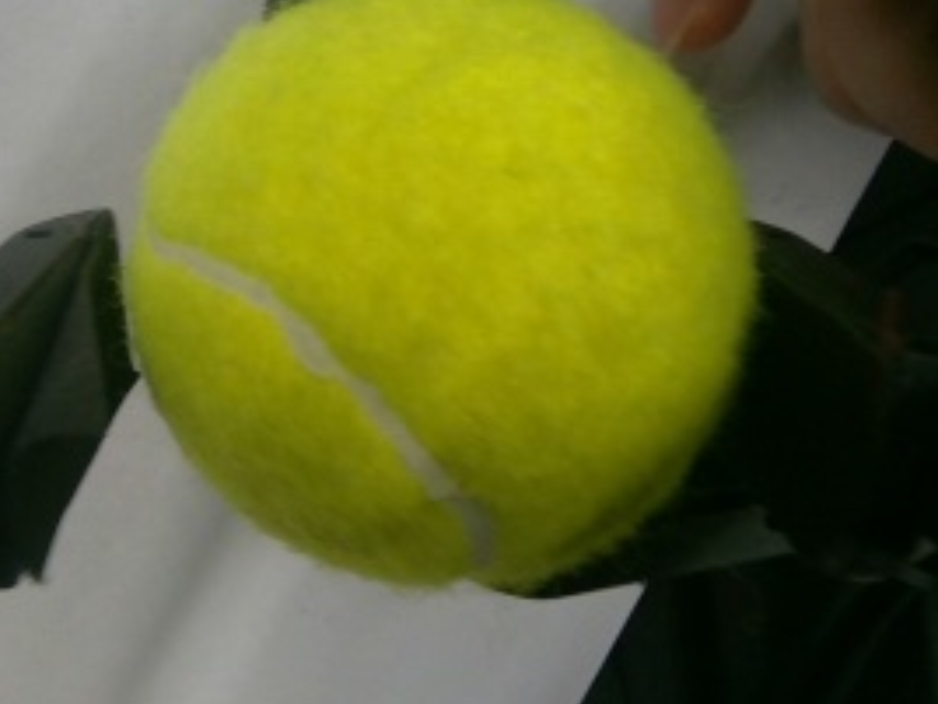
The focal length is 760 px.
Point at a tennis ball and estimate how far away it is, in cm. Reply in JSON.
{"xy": [439, 285], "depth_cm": 6.8}
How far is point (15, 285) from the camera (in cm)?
8.3
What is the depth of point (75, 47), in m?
0.152
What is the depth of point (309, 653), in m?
0.180
